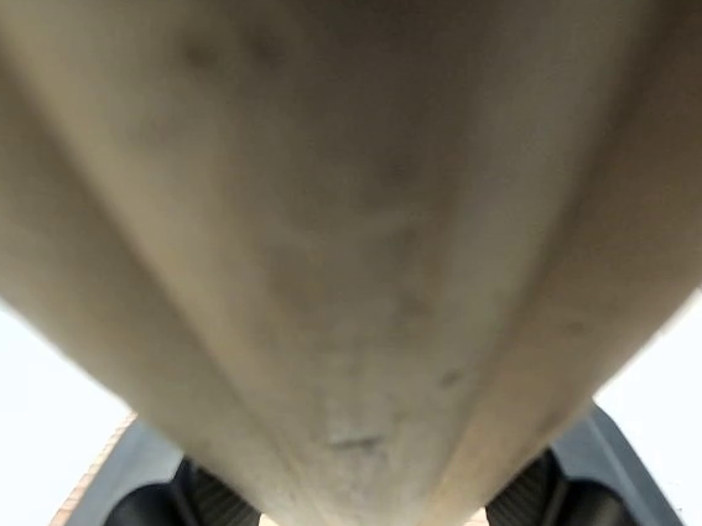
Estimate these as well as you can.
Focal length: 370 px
How much farther from the viewer is the point at 58,416 than the point at 124,446?
a) 6.7cm
b) 44.8cm
c) 12.6cm
d) 23.7cm
d)
Give me the range from the camera to the point at 697,224.
a) 2.3cm
b) 1.2cm
c) 4.3cm
d) 0.7cm
c)
Can you tell how far the point at 6,281 is from the camera?
a) 5.1cm
b) 52.8cm
c) 24.2cm
d) 11.1cm
a)
Distance of the point at 551,90 from the lens?
a) 3.9cm
b) 2.6cm
c) 8.9cm
d) 5.9cm
a)
